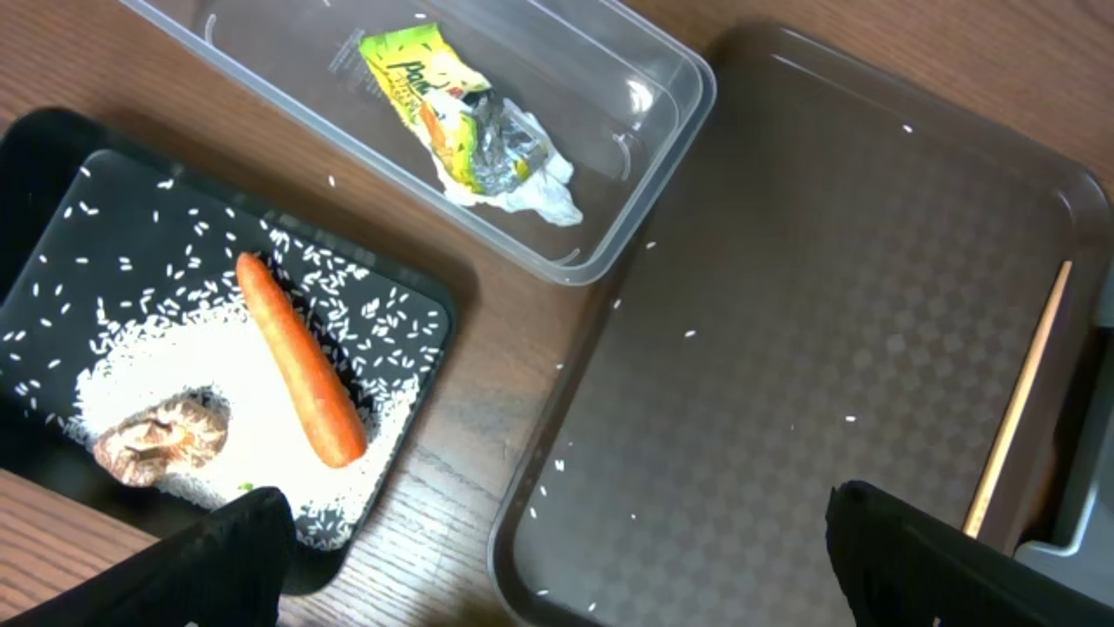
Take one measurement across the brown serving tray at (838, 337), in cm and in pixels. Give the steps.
Actual span ≈ 29.5 cm
Edge pixels: (611, 302), (1033, 497)
Span in pixels = √((1033 − 611)² + (497 − 302)²) = 465 px
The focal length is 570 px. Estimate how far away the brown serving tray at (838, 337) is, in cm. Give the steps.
Depth = focal length × actual span / span in pixels = 570 × 29.5 / 465 = 36.2 cm
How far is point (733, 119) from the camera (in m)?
0.375
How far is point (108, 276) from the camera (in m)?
0.342
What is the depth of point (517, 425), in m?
0.351
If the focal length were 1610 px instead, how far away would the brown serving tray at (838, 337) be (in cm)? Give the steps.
Depth = focal length × actual span / span in pixels = 1610 × 29.5 / 465 = 102.1 cm
